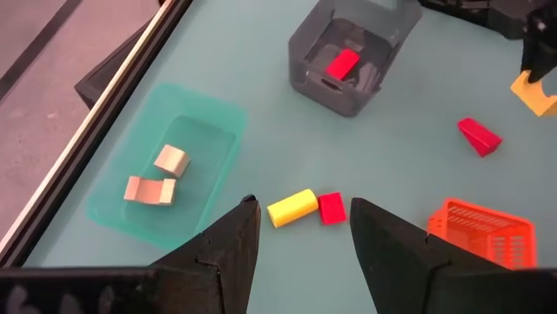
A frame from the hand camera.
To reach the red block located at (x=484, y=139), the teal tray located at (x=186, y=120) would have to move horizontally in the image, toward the right.
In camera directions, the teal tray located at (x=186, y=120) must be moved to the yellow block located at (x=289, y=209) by 0.149 meters to the right, 0.120 meters down and 0.060 meters back.
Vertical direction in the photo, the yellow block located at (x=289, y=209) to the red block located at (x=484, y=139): up.
